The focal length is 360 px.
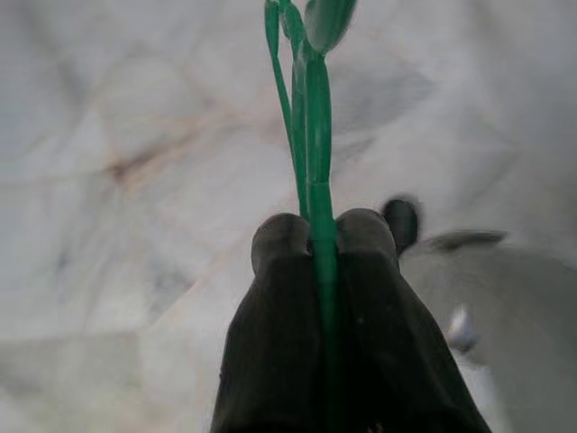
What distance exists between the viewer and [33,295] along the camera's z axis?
29.01 inches

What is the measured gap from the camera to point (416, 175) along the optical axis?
1.971 feet

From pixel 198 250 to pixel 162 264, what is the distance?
0.247ft

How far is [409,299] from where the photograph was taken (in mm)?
64

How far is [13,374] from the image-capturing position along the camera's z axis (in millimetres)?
773

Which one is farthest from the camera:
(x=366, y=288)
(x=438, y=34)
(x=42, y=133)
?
(x=42, y=133)

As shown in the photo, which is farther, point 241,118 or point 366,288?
point 241,118

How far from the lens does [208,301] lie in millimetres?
656

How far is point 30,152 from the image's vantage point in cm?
78.6

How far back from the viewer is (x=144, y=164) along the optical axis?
0.676 m

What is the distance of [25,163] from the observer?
78.3 centimetres

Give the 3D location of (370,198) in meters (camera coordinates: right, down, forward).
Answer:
(0.138, -0.035, 0.609)

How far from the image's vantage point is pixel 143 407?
0.690 meters

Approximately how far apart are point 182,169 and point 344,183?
11.53 inches

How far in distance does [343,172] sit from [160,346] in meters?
0.463

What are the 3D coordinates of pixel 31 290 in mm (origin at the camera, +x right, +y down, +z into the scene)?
(-530, 148, 737)

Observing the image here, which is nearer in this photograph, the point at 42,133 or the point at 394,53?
the point at 394,53

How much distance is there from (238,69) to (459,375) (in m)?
0.644

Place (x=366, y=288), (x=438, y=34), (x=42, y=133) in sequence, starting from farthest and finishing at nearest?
1. (x=42, y=133)
2. (x=438, y=34)
3. (x=366, y=288)

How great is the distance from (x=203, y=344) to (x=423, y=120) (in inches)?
21.63

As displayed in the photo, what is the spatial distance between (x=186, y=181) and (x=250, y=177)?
0.390ft

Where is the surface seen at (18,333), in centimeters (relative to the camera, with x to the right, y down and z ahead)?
(-56.9, 24.0, 75.5)

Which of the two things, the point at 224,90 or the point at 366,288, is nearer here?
the point at 366,288
